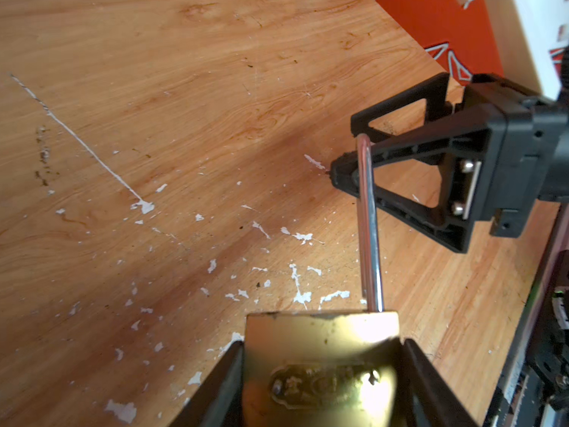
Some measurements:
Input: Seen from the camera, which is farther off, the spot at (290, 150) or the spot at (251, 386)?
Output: spot at (290, 150)
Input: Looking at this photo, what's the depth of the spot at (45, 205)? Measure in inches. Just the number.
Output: 9.2
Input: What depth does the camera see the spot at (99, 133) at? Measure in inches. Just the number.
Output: 10.5
